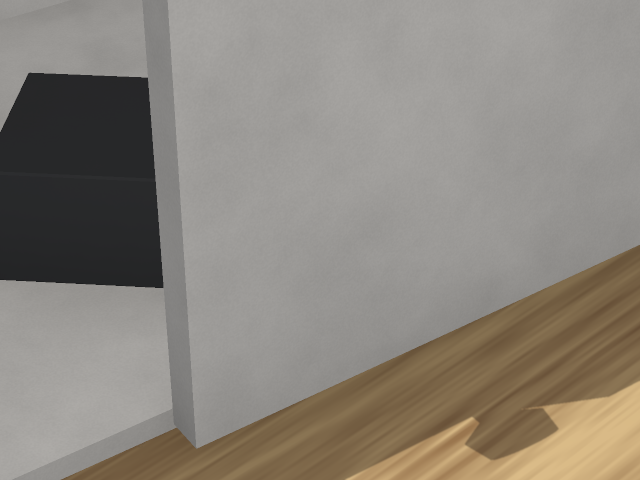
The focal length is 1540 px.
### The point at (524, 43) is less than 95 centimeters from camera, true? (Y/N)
Y.

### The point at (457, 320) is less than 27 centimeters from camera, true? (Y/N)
N.

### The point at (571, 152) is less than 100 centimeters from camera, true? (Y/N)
Y.

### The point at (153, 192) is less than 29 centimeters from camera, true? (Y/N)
N.

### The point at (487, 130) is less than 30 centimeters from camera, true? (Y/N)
N.

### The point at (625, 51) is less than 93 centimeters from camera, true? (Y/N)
Y.

